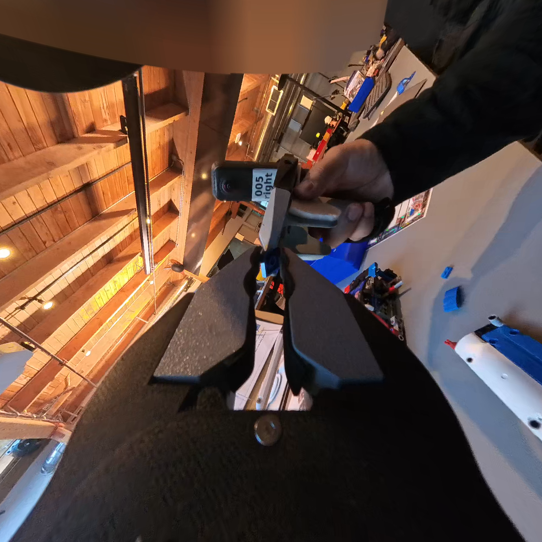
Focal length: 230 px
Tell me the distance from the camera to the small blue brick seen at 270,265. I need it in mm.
about 153 mm
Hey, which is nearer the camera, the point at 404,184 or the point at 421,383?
the point at 421,383
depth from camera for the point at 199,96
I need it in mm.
about 3733 mm
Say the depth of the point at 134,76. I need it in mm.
about 2477 mm
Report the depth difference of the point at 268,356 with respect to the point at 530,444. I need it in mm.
about 454 mm
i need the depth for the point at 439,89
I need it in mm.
about 208 mm
